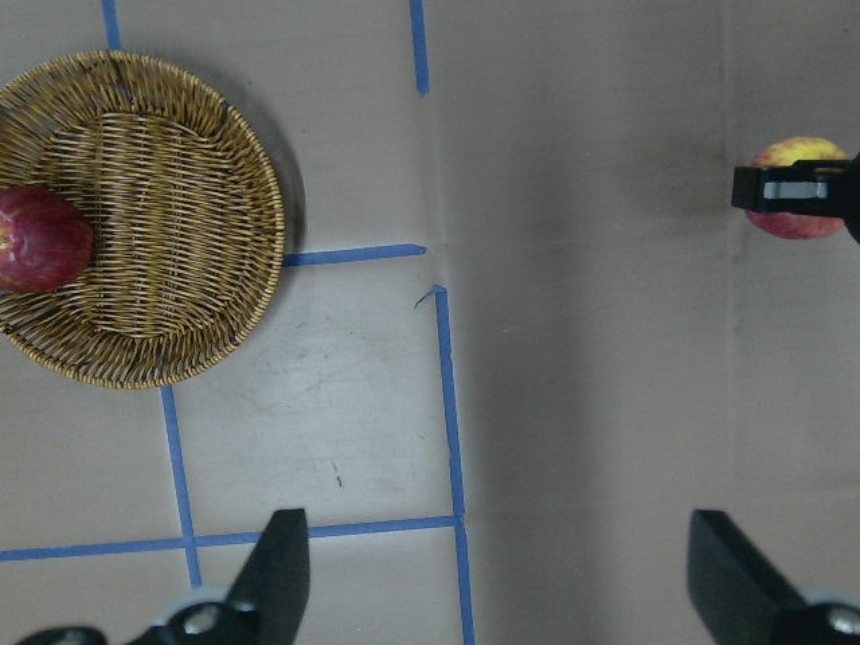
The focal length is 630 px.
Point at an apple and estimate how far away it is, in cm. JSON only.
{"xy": [46, 235], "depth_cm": 43.8}
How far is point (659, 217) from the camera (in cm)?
50.7
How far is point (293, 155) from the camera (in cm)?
49.5
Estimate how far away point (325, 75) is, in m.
0.485
